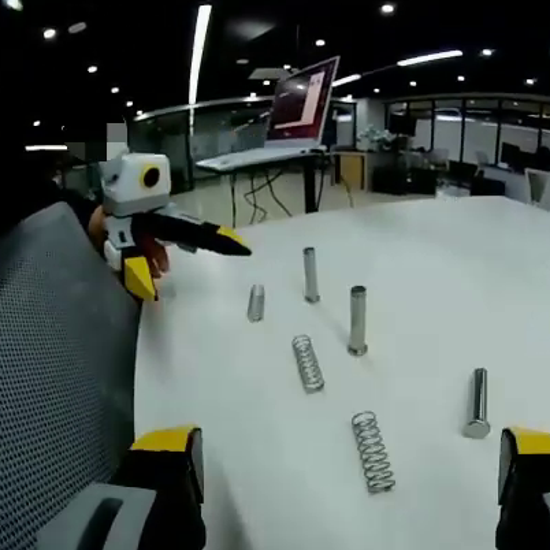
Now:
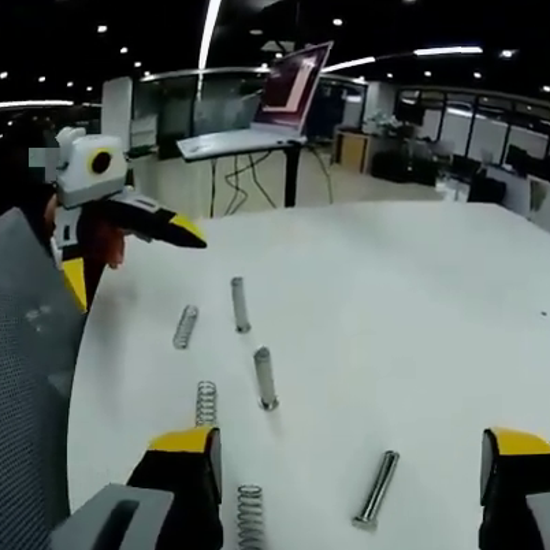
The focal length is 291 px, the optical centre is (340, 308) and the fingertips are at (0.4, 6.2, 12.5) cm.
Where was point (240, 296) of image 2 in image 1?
[311, 266]
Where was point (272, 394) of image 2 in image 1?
[362, 341]
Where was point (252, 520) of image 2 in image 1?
[374, 445]
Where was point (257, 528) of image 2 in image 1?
[381, 452]
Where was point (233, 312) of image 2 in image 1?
[303, 282]
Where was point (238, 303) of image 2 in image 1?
[309, 272]
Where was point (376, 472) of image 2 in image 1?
[471, 387]
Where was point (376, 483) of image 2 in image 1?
[476, 391]
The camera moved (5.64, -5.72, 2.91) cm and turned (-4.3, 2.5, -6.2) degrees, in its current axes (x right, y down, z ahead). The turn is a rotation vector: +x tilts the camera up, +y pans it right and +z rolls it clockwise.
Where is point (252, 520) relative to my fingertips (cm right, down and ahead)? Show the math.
Same point in image 1: (374, 445)
Lens distortion: too large to triangulate
Depth by eye ~ 13.8 cm
Right of the camera ~ -5.4 cm
Down from the camera ~ 13.1 cm
Offset = (right, down, depth) - fingertips = (-5.4, 13.1, 13.8) - (0.4, 6.2, 12.5) = (-5.8, 6.9, 1.3) cm
Would the fingertips close on that exact spot? no
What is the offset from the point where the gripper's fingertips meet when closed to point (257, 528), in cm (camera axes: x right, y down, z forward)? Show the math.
Same point in image 1: (381, 452)
Lens distortion: too large to triangulate
Depth by eye ~ 13.5 cm
Right of the camera ~ -5.1 cm
Down from the camera ~ 13.5 cm
Offset = (right, down, depth) - fingertips = (-5.1, 13.5, 13.5) - (0.4, 6.2, 12.5) = (-5.5, 7.3, 1.0) cm
Would the fingertips close on that exact spot? no
